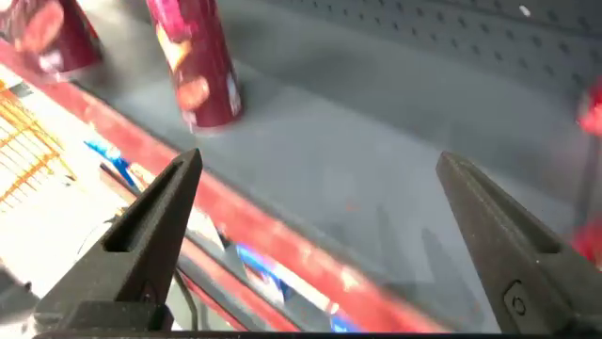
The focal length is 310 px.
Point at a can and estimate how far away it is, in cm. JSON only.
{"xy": [186, 23], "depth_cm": 23.2}
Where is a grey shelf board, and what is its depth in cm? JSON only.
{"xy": [362, 103], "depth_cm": 33.4}
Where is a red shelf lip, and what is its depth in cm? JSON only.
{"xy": [377, 312], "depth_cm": 21.7}
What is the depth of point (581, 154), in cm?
27.8
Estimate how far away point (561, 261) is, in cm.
7.4
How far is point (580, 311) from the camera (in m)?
0.062
